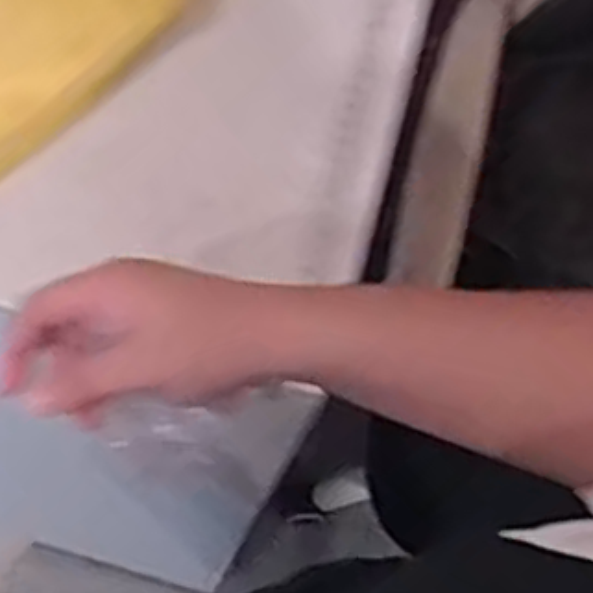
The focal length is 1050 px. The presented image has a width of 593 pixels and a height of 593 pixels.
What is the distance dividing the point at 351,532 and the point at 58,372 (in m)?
0.92

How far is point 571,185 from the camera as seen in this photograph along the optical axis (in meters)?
0.94

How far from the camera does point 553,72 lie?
3.029 feet

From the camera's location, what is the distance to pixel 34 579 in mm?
1169

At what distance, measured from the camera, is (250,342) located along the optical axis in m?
0.41

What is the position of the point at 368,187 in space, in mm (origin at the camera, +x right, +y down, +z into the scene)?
(39, -60, 607)

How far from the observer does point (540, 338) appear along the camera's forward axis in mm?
414

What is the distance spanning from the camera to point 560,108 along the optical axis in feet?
3.06

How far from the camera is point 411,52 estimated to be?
0.67 m

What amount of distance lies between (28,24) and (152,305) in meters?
0.26

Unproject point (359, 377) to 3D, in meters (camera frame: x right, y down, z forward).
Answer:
(0.024, 0.032, 0.414)

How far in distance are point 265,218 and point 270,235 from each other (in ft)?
0.03

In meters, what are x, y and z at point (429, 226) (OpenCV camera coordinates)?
(0.103, -0.054, 0.868)

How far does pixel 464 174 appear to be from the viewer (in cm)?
88.2

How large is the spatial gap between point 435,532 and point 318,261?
1.290 ft

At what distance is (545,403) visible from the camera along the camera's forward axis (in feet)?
1.35
